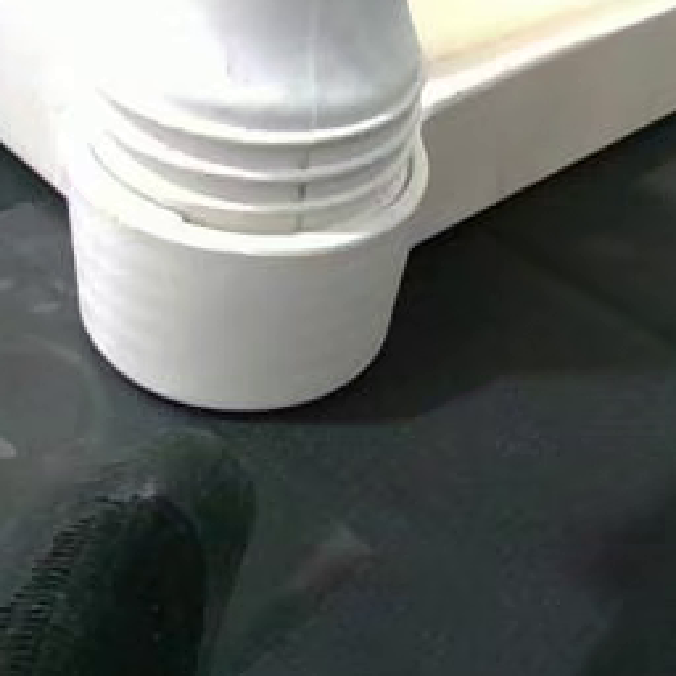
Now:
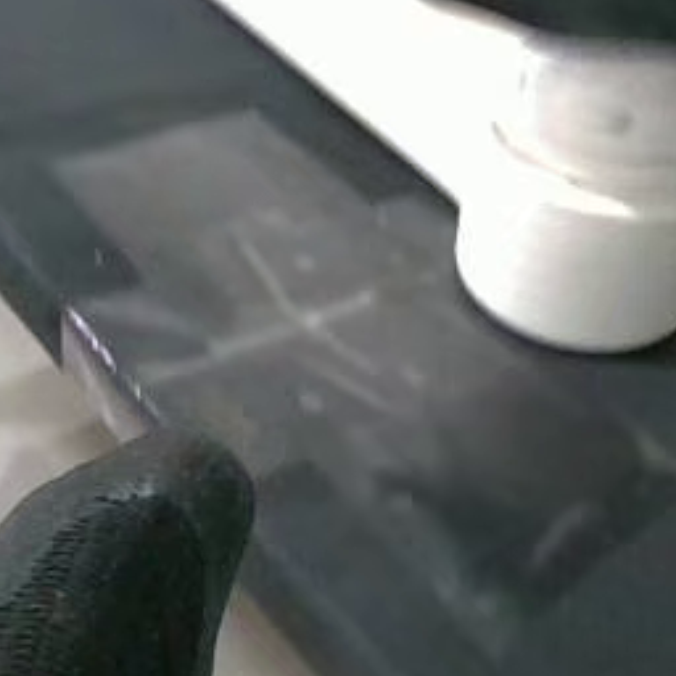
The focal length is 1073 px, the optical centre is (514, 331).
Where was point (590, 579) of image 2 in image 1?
out of view
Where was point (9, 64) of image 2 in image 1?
out of view
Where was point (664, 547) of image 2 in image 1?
[322, 658]
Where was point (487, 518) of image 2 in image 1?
hidden
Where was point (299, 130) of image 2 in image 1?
out of view
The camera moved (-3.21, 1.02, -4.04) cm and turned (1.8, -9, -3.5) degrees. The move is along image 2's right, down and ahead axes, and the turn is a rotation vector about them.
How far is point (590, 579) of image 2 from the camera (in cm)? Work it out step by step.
In image 1: out of view, so can't triangulate
Depth by eye ≈ 18.0 cm
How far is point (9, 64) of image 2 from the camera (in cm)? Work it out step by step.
In image 1: out of view, so can't triangulate
Depth by eye ≈ 26.5 cm
